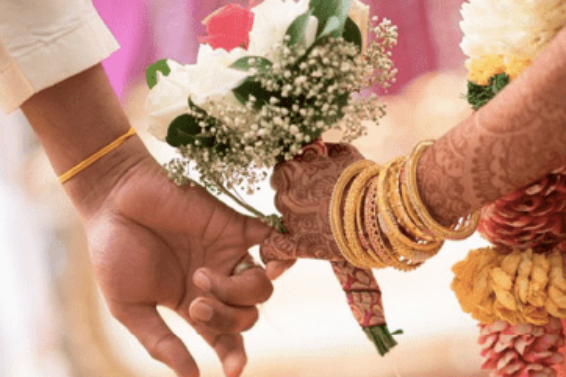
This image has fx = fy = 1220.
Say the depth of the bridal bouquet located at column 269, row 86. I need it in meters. Approx. 0.799 meters.
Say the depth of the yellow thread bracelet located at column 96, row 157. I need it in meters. Approx. 0.912 meters.
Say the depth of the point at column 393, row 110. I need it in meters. Approx. 1.125 meters.
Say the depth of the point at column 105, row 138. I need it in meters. Approx. 0.914 meters.
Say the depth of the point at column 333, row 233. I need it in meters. Approx. 0.802 meters.
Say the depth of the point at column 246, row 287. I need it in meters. Approx. 0.869 meters.
